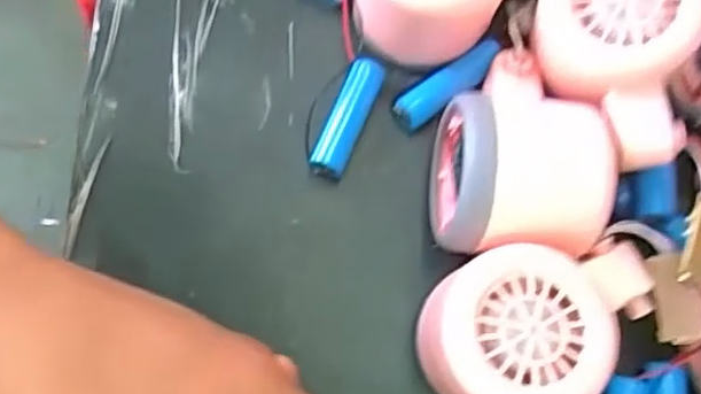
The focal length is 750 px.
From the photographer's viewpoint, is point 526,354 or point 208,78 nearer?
point 526,354

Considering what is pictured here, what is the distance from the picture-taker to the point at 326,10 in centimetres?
33.1

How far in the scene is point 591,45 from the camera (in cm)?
26.9

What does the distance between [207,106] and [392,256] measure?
0.326 feet

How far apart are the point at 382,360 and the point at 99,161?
0.139 metres

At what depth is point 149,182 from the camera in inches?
11.80

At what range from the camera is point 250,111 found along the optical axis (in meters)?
0.313

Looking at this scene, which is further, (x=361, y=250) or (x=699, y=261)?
(x=361, y=250)

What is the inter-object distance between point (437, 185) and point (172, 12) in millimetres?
136

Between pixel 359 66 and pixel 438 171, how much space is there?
0.054 metres

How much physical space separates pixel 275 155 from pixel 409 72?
68mm

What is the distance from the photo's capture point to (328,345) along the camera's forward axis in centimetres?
30.3

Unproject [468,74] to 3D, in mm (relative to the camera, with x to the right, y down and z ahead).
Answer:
(49, -51, 314)

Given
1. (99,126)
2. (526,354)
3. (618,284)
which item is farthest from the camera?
(99,126)

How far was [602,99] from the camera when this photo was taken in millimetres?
282

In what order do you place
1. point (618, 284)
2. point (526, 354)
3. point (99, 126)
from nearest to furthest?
point (526, 354)
point (618, 284)
point (99, 126)

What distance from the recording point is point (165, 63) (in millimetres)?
315

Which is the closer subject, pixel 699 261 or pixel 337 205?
pixel 699 261

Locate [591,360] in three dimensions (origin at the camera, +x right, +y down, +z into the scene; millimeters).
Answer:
(79, 53, 252)

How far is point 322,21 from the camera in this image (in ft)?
1.083

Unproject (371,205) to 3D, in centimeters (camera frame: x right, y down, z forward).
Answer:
(0.8, 0.3, 31.1)

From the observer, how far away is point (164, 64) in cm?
31.5

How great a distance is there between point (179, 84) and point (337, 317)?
0.385 feet
